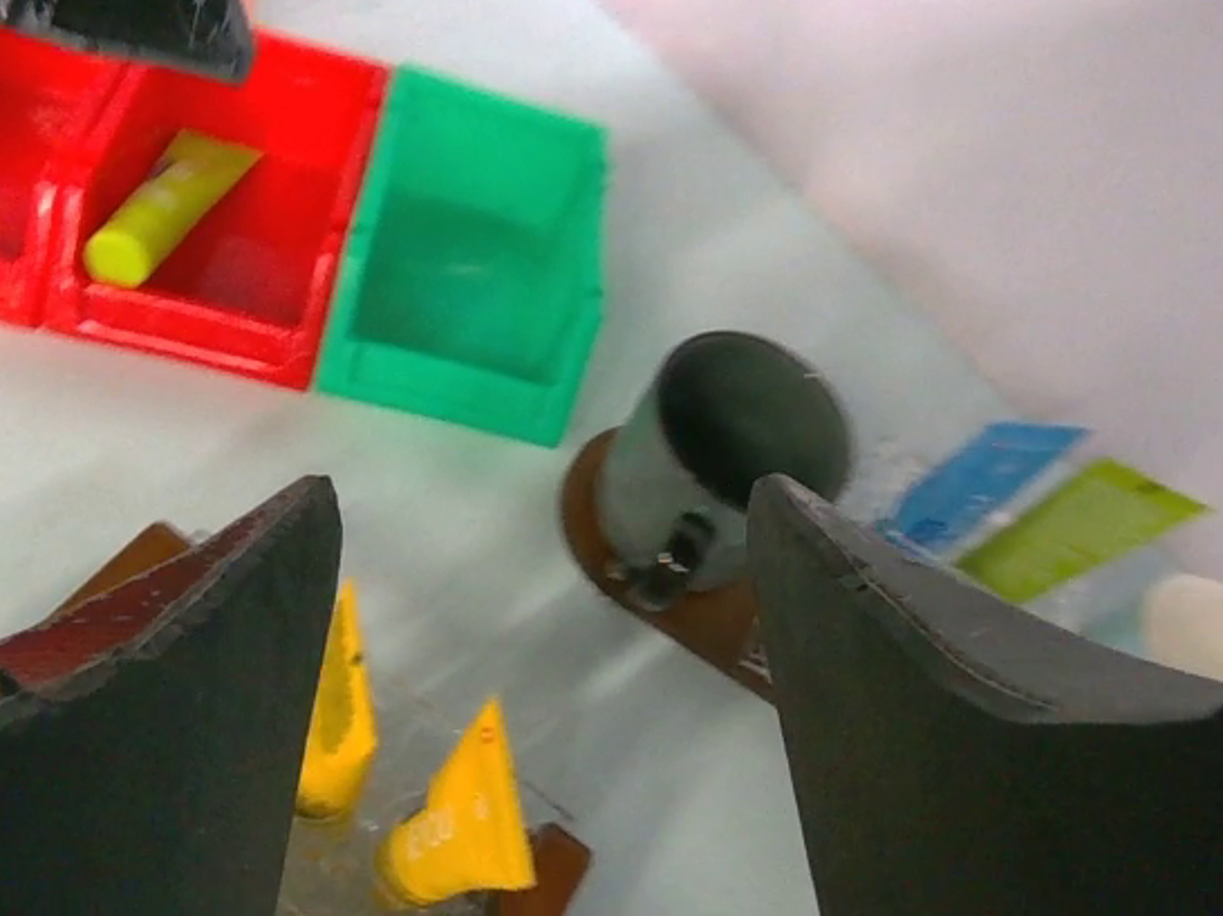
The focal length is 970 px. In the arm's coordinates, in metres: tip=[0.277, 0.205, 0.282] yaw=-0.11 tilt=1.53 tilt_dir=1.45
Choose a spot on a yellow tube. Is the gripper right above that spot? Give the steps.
Yellow tube: at (453, 849)
Where the gripper would land: (362, 843)
Gap right in the image ≈ 0.015 m
Gap up in the image ≈ -0.021 m
Image right, in the arm's axes = (cos(yaw), sin(yaw)) = (cos(-0.11), sin(-0.11)) = (0.994, -0.110)
Image up, in the arm's axes = (-sin(yaw), cos(yaw)) = (0.110, 0.994)
Move = gap right * image right + gap up * image up = 0.015 * (0.994, -0.110) + (-0.021) * (0.110, 0.994) = (0.013, -0.023) m
New position = tip + move = (0.277, 0.205) + (0.013, -0.023) = (0.290, 0.182) m
Length of the move = sqrt(0.013^2 + (-0.023)^2) = 0.026 m
Lined up (within 0.02 m)? 0.026 >= 0.02, so no
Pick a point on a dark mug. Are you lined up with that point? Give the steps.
Dark mug: at (735, 422)
Where the gripper would land: (362, 843)
Gap right in the image ≈ 0.144 m
Gap up in the image ≈ 0.177 m
Image right, in the arm's axes = (cos(yaw), sin(yaw)) = (cos(-0.11), sin(-0.11)) = (0.994, -0.110)
Image up, in the arm's axes = (-sin(yaw), cos(yaw)) = (0.110, 0.994)
Move = gap right * image right + gap up * image up = 0.144 * (0.994, -0.110) + 0.177 * (0.110, 0.994) = (0.163, 0.160) m
New position = tip + move = (0.277, 0.205) + (0.163, 0.160) = (0.440, 0.365) m
Length of the move = sqrt(0.163^2 + 0.160^2) = 0.228 m
Lined up (within 0.02 m)? 0.228 >= 0.02, so no
